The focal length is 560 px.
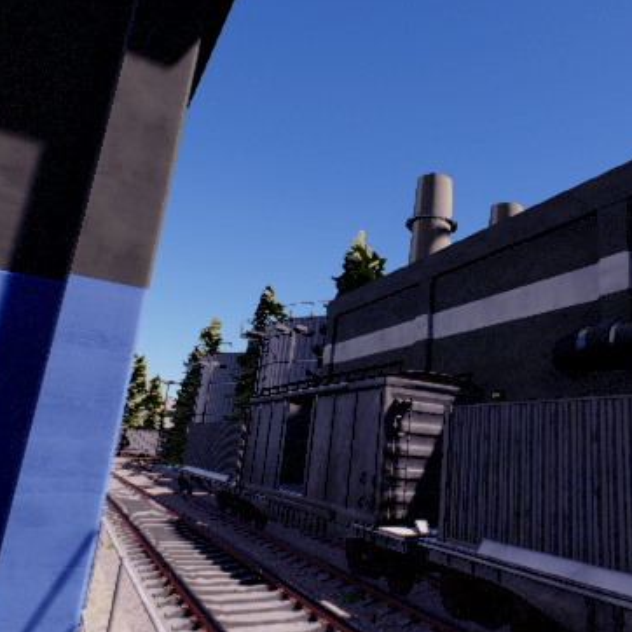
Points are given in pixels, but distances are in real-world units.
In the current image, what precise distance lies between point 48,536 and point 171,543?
38.2ft

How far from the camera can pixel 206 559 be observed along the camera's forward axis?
16.1m

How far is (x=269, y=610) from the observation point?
11.2m

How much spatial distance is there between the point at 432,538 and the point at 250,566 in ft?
17.8

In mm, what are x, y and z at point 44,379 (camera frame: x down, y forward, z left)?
(765, 7444, 3210)

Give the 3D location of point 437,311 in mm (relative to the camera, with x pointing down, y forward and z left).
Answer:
(-170, 21055, -4797)

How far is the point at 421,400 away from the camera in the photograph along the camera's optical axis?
13.6 m

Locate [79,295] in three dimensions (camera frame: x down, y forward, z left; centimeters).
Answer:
(-27, 775, 295)

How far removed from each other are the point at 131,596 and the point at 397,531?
5517 mm

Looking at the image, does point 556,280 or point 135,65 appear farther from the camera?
point 556,280

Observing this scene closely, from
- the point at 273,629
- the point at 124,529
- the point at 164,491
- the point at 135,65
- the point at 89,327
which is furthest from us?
the point at 164,491

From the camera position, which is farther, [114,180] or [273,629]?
[273,629]

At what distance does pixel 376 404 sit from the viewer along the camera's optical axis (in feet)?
44.7

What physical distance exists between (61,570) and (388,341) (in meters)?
18.2

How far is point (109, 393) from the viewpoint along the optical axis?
7680 mm

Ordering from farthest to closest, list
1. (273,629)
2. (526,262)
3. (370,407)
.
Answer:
(526,262)
(370,407)
(273,629)

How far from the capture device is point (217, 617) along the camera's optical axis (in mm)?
10274

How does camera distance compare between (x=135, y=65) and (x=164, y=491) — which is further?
(x=164, y=491)

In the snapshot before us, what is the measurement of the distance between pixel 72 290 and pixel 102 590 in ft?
26.2

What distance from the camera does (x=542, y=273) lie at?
16.1 m

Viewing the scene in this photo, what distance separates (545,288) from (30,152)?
13188 millimetres

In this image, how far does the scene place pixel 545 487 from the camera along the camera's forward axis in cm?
866

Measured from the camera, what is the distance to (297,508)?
16368 mm
